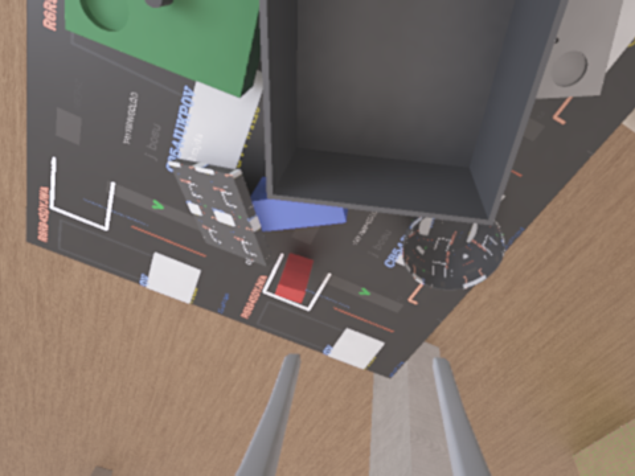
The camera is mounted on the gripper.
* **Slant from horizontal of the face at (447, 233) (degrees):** 0
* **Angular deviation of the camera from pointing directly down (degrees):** 36
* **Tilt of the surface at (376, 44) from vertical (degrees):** 90
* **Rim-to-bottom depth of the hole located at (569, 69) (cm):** 0.7
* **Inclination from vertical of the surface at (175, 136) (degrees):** 90
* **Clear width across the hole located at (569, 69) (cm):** 3.4
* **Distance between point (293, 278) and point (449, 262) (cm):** 21.0
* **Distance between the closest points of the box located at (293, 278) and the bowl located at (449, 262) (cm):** 13.2
